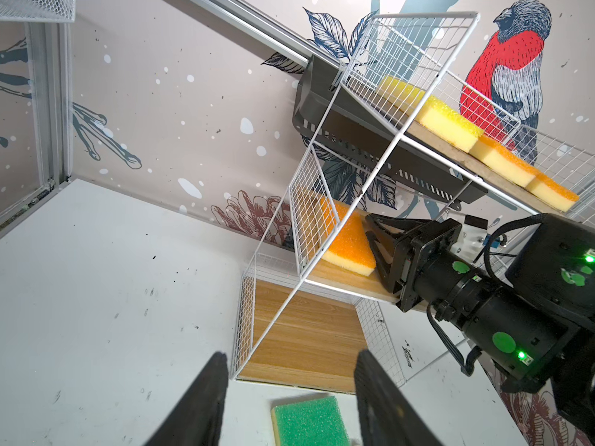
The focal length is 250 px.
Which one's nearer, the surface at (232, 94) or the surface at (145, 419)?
The surface at (145, 419)
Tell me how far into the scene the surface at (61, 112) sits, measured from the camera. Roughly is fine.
About 475 millimetres
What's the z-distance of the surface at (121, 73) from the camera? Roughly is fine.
About 465 millimetres
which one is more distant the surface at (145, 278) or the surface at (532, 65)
The surface at (532, 65)
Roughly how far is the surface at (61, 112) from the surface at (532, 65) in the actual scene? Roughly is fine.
About 960 millimetres
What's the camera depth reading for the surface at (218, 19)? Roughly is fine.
About 437 millimetres
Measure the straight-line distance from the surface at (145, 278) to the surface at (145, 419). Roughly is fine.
About 207 millimetres
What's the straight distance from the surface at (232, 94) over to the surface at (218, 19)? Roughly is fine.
About 118 millimetres
